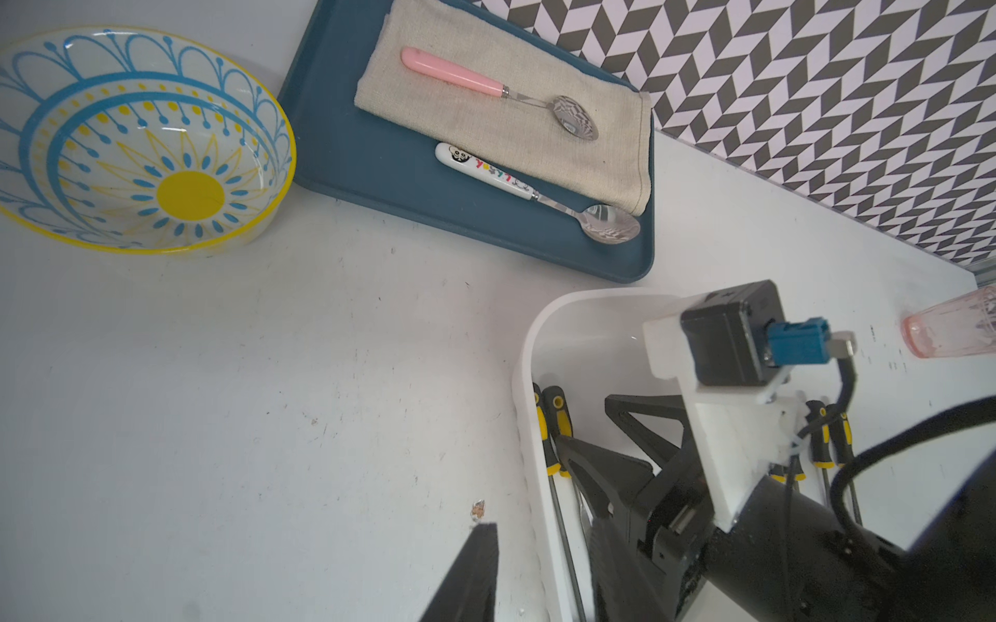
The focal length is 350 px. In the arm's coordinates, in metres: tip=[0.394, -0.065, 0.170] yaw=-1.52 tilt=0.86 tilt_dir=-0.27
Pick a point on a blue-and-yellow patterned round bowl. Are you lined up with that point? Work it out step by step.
Blue-and-yellow patterned round bowl: at (107, 107)
Where the gripper would land if lowered straight down: (437, 483)
Offset right in the image ~ -0.216 m
Offset up in the image ~ 0.204 m
Image right, in the arm's axes = (cos(yaw), sin(yaw)) = (cos(-1.52), sin(-1.52)) = (0.051, -0.999)
Image up, in the arm's axes = (-sin(yaw), cos(yaw)) = (0.999, 0.051)
Move = offset right * image right + offset up * image up = -0.216 * (0.051, -0.999) + 0.204 * (0.999, 0.051) = (0.193, 0.226) m
New position = tip + move = (0.394, -0.065) + (0.193, 0.226) = (0.587, 0.161) m
Length of the move = sqrt(0.193**2 + 0.226**2) = 0.297 m
Lined up (within 0.02 m)? 0.297 >= 0.02, so no
